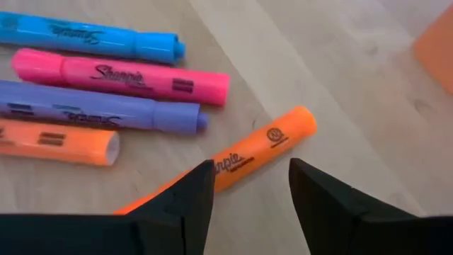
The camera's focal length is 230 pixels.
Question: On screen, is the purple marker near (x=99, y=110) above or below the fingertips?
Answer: In the picture, the purple marker near (x=99, y=110) is above the fingertips.

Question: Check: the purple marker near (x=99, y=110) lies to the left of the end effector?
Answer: yes

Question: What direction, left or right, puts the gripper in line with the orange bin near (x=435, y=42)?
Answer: Right.

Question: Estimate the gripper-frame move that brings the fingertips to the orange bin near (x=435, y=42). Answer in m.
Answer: The gripper should go 0.134 m to the right, 0.056 m up and 0.074 m forward.

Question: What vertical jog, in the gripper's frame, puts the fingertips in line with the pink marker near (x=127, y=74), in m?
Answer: It's 0.039 m up.

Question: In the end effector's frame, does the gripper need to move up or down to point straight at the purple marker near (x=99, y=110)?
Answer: It's up in the gripper's frame.

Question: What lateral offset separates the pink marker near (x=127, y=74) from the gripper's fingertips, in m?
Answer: 0.066 m to the left, roughly.

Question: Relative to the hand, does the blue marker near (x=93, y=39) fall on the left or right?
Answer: Looks like left.

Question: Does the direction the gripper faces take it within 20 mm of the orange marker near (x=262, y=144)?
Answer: yes

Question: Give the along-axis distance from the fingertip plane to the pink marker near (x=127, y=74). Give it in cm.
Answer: Still 3.2 cm.

